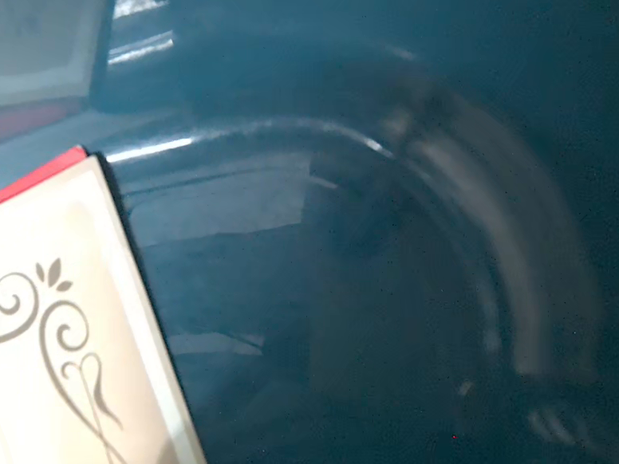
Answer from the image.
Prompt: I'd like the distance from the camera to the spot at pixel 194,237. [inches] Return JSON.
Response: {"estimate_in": 3.6}

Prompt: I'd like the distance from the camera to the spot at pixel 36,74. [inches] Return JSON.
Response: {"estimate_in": 2.7}

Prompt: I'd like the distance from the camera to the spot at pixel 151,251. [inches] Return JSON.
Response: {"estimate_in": 3.5}

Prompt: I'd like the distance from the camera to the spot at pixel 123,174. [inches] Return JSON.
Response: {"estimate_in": 3.4}

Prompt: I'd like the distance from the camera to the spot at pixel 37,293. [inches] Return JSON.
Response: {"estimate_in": 3.4}

